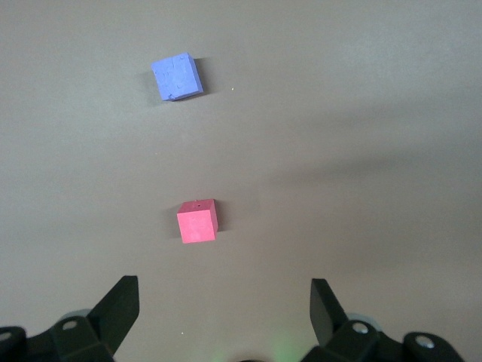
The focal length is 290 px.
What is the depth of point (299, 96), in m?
0.520
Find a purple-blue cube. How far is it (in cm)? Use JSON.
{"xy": [176, 75], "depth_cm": 45.5}
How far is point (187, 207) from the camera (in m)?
0.546
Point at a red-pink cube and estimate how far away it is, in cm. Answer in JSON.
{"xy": [196, 215], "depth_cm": 51.7}
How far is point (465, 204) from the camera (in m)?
0.570
